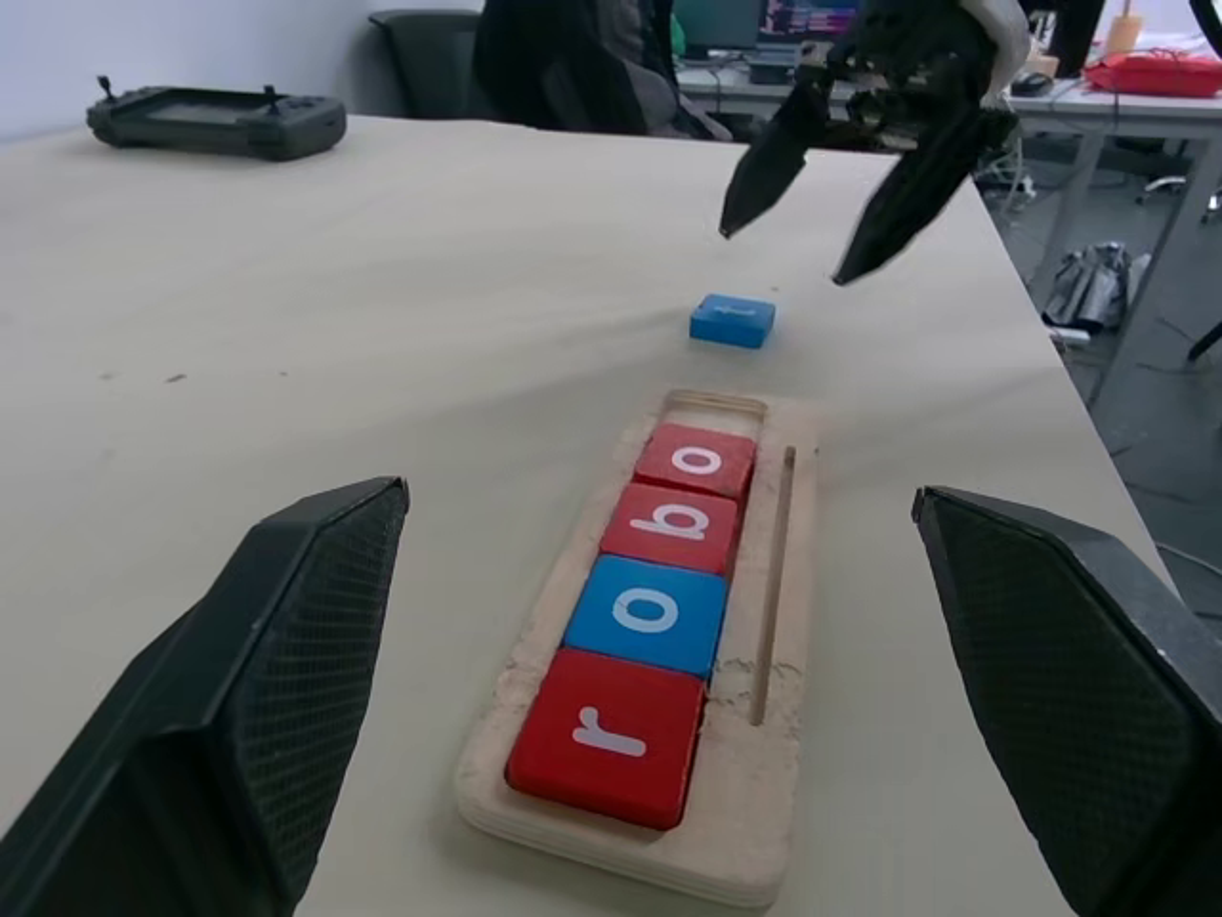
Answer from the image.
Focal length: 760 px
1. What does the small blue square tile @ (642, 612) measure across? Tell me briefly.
About 3.0 centimeters across.
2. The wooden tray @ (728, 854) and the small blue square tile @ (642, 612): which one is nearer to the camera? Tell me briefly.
Looks like the wooden tray.
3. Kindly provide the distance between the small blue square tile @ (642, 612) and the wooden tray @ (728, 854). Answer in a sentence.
They're about 5.1 centimeters apart.
